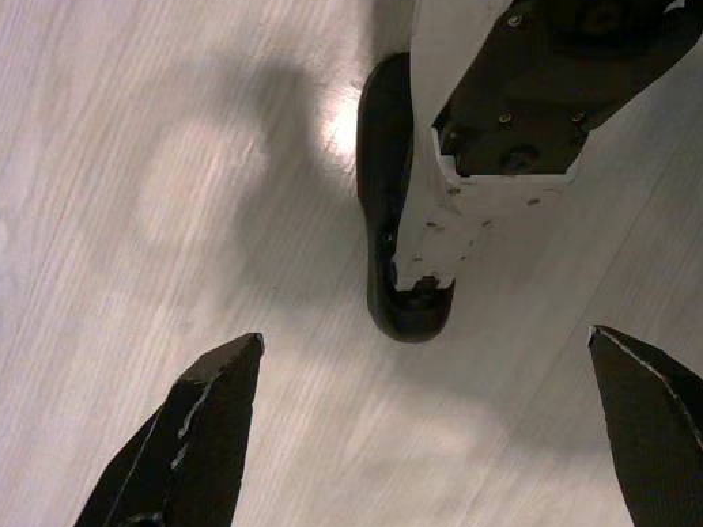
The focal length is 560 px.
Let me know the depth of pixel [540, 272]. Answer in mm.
452 mm

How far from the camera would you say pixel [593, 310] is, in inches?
18.2 in

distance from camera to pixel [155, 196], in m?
0.430 m

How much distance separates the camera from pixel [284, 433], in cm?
48.0 cm

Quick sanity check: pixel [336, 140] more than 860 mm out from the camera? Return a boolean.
false

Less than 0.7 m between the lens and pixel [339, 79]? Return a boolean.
true

